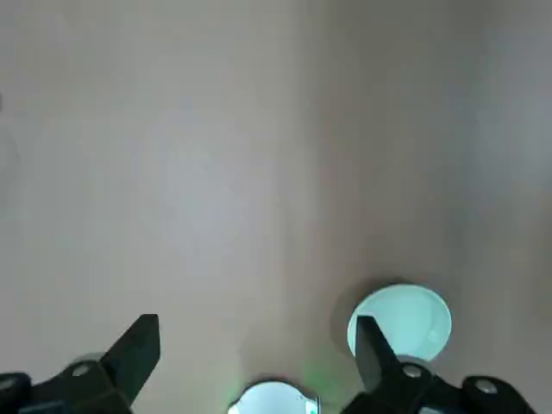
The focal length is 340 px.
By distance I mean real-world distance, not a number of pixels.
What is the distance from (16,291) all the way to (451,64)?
85.5 cm

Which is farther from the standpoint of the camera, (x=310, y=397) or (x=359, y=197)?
(x=310, y=397)

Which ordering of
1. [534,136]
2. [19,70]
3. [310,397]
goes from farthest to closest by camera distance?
[310,397] > [534,136] > [19,70]

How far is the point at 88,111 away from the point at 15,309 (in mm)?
409

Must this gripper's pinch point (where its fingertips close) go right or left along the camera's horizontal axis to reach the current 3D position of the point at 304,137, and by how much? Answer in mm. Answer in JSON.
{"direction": "right", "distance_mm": 53}

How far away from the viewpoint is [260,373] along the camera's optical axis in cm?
68.3

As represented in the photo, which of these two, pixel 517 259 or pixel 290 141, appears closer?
pixel 290 141

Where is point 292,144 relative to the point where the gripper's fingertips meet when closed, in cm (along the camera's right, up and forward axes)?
(3.3, 16.1, 39.4)

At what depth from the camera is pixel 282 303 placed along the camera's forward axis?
643 mm

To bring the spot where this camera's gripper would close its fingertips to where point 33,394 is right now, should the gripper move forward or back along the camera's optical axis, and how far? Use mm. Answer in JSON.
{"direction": "back", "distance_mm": 61}

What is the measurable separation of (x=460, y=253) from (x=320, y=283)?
0.869 feet

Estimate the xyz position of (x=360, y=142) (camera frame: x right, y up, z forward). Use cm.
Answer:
(13.7, 11.4, 55.1)

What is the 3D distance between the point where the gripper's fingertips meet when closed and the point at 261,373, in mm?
598

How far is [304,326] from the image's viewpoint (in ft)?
2.165

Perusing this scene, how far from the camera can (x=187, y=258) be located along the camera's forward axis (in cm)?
60.7

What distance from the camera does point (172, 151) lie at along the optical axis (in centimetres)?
54.9

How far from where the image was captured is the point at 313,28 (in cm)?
49.9

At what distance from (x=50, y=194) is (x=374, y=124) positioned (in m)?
0.556

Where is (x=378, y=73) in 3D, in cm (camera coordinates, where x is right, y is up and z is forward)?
(15.7, 21.6, 52.0)

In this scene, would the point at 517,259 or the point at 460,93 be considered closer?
the point at 460,93

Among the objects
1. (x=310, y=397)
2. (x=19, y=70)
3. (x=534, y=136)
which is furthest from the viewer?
(x=310, y=397)

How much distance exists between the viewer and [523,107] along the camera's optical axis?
1.781ft

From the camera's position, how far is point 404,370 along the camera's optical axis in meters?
0.097

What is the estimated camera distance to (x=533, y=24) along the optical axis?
0.507 m

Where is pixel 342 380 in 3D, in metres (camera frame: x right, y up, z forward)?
(0.137, -0.355, 0.699)

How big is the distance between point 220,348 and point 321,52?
57.1 cm

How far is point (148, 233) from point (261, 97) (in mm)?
304
